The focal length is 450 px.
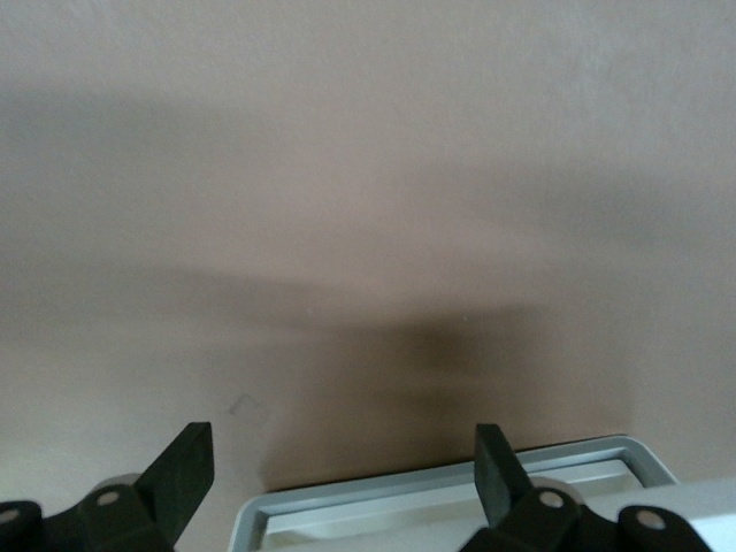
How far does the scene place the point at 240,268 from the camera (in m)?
0.255

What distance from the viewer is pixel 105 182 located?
23.3 centimetres

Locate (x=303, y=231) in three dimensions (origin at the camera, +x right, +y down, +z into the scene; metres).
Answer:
(-0.038, -0.027, 0.248)

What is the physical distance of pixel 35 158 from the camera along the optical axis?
0.745ft

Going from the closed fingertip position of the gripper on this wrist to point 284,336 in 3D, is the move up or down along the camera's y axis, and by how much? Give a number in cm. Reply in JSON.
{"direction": "up", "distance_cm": 2.8}

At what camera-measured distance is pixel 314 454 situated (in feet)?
1.029

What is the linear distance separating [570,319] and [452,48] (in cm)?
17.2

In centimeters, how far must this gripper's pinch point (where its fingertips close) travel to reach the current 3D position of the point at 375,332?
11.6

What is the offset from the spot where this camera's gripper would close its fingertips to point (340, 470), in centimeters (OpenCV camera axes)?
(-1.2, 7.5, 15.6)

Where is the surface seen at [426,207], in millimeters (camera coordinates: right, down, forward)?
(30, -40, 245)

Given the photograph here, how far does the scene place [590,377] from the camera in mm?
295

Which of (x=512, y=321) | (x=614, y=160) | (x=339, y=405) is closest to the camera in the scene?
(x=614, y=160)

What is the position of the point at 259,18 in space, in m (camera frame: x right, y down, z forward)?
(-0.052, -0.122, 0.206)

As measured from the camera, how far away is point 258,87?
217mm

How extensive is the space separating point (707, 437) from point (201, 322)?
1.187 feet

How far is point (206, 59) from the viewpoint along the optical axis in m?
0.211

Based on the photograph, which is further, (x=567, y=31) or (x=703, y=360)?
(x=703, y=360)

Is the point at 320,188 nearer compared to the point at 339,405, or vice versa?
the point at 320,188

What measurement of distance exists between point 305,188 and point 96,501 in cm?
17.2

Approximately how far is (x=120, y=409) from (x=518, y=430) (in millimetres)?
271

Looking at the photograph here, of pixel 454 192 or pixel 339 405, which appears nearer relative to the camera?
pixel 454 192

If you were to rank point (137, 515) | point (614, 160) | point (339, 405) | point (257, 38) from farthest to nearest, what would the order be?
point (339, 405), point (614, 160), point (257, 38), point (137, 515)

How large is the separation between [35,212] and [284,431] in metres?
0.197

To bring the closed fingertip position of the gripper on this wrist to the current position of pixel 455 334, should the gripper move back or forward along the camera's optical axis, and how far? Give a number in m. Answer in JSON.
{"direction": "forward", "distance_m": 0.114}

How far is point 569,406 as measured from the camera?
305 millimetres

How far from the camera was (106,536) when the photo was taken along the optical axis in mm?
88

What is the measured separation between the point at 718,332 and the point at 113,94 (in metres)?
0.378
